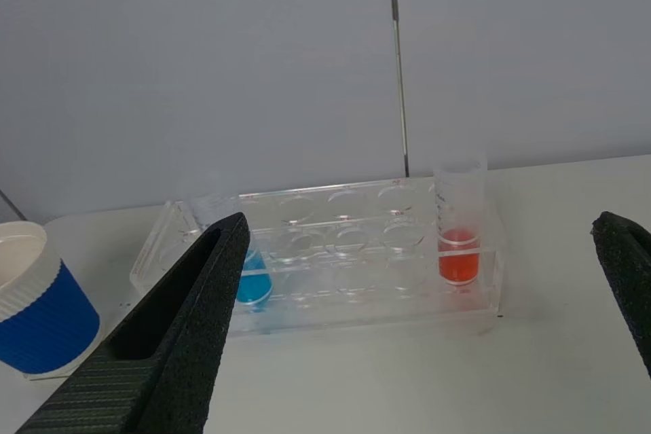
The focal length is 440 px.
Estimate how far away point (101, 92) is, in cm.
37.9
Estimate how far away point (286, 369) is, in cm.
31.3
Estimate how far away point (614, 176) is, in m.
0.44
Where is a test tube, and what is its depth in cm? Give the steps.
Position in the image: (457, 239)
Edge pixels: (436, 221), (482, 221)
Size in pixels = 482 - 436 = 46 px
Actual size: about 2.9 cm
Distance = focal length * actual size / size in pixels = 440 * 2.9 / 46 = 27.7 cm
